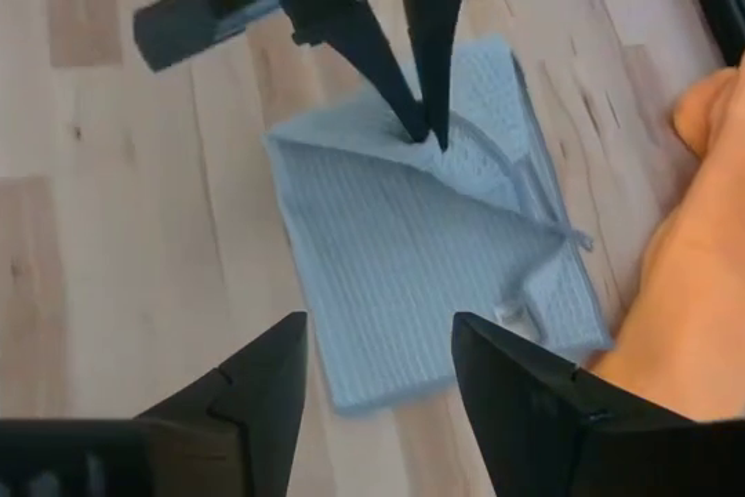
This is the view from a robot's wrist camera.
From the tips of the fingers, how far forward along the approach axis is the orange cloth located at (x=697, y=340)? 0.151 meters from the fingertips.
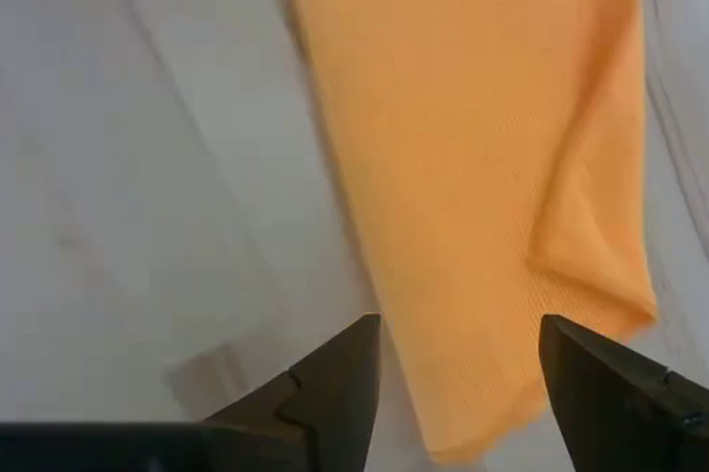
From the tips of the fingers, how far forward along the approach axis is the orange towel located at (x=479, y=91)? 0.106 meters from the fingertips.
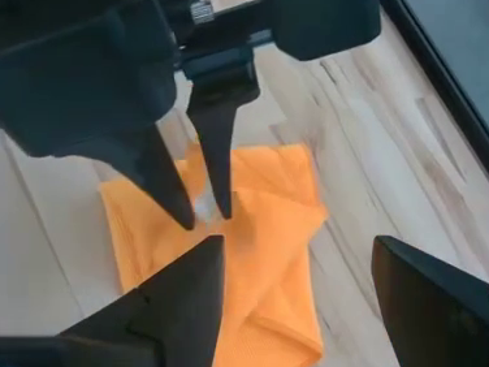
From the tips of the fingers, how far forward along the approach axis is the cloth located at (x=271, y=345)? 0.145 meters from the fingertips.
